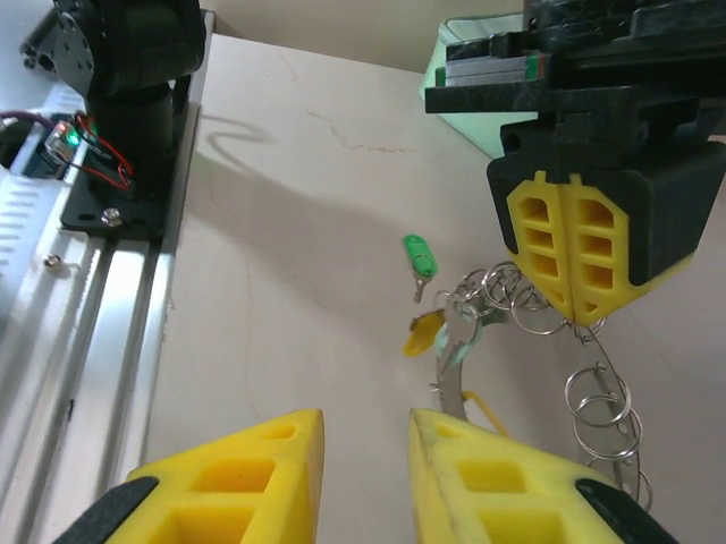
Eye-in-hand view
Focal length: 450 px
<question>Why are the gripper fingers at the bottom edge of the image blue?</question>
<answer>They are yellow, not blue.</answer>
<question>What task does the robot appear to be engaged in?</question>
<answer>The robot appears to be handling a set of metal rings and keys on a table.</answer>
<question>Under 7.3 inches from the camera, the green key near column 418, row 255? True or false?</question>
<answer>False</answer>
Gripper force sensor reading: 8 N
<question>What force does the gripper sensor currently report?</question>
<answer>The gripper force sensor reports 8 N.</answer>
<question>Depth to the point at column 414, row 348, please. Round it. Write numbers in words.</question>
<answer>Thirteen inches</answer>
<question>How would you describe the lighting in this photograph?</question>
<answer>The scene is fairly evenly lit, with soft shadows falling across the pale surface.</answer>
